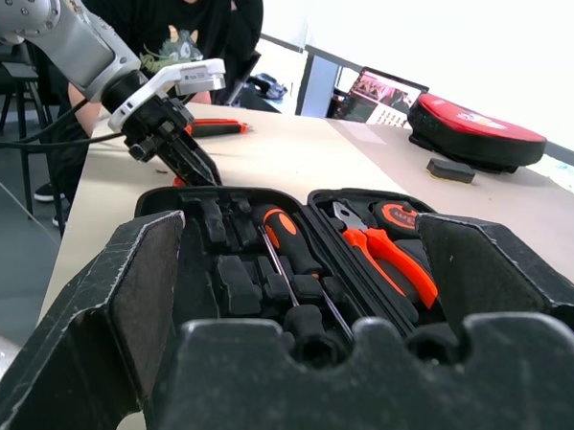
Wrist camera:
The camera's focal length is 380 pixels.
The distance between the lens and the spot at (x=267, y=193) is 14 inches.
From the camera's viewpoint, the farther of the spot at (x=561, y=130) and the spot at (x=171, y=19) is the spot at (x=171, y=19).
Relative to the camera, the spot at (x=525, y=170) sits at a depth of 31 inches.
